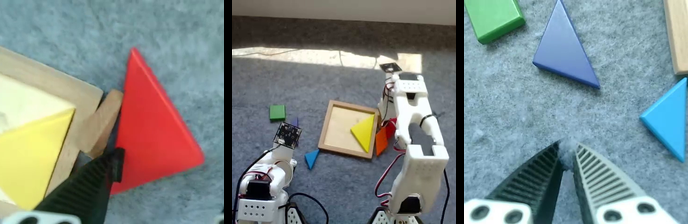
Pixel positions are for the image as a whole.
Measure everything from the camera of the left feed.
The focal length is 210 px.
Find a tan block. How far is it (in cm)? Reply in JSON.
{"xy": [103, 122], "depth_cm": 10.1}
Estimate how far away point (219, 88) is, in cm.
9.3
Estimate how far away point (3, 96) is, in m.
0.10
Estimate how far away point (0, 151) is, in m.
0.11
